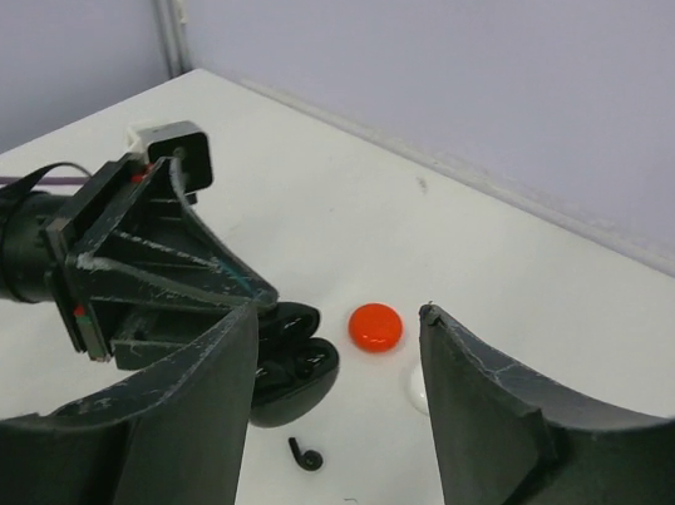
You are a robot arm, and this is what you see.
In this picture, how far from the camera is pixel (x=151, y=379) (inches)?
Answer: That's 3.5 in.
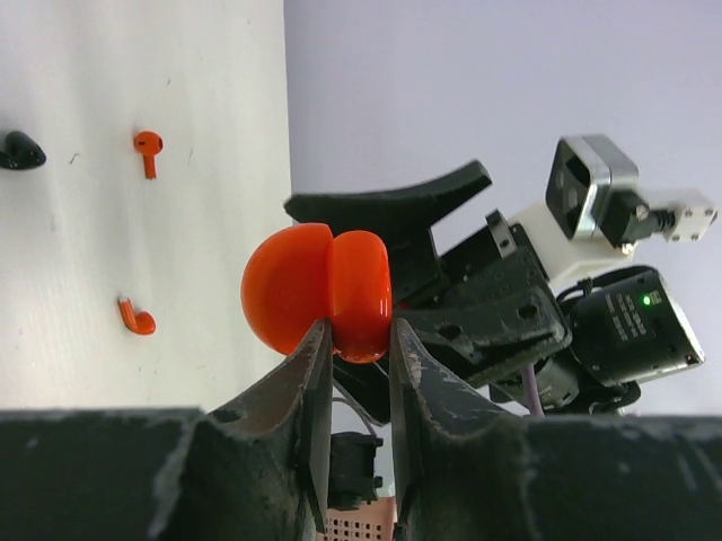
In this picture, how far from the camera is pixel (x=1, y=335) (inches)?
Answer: That's 7.2 in.
